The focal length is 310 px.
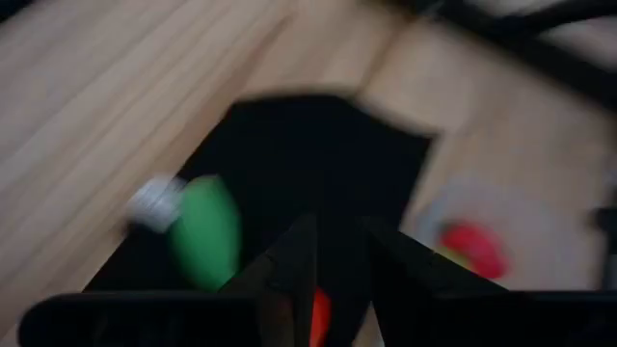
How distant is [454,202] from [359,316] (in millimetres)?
175

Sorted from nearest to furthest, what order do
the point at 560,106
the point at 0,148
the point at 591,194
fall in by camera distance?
1. the point at 0,148
2. the point at 591,194
3. the point at 560,106

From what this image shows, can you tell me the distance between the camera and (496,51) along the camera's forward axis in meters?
0.476

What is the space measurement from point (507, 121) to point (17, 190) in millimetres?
577

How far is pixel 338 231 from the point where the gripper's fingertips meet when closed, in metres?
0.222

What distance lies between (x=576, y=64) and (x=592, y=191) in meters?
0.219

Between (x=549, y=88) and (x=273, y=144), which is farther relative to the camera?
(x=549, y=88)

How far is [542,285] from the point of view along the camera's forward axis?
1.123 feet

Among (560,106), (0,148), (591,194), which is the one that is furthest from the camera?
(560,106)

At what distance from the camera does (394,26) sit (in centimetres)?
47.4

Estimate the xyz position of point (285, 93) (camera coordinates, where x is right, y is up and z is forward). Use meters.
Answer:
(-0.031, 0.103, 0.390)

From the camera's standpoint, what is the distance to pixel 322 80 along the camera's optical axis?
0.409 meters

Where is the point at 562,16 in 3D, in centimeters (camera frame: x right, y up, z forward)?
(33.8, 21.4, 41.4)

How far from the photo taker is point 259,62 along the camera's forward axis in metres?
0.405

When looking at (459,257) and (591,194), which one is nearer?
(459,257)

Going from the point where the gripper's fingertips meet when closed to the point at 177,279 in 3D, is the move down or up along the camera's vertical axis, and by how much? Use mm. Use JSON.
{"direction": "down", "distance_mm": 72}

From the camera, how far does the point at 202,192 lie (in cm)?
28.6

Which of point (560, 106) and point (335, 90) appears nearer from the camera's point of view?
point (335, 90)

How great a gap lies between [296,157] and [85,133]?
0.739 ft

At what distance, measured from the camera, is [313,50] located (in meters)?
0.428

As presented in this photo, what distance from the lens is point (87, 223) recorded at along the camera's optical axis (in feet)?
0.958

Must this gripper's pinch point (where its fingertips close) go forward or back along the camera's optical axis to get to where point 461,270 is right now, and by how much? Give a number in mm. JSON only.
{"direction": "back", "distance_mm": 43}

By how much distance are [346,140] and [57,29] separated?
373 mm

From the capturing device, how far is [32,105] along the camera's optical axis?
1.078 ft

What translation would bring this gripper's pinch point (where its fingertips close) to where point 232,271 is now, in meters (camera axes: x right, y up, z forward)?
(-0.078, -0.064, 0.162)

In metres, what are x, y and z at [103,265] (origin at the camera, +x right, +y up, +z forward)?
(-0.187, -0.081, 0.279)

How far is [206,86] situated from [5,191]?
22.1 centimetres
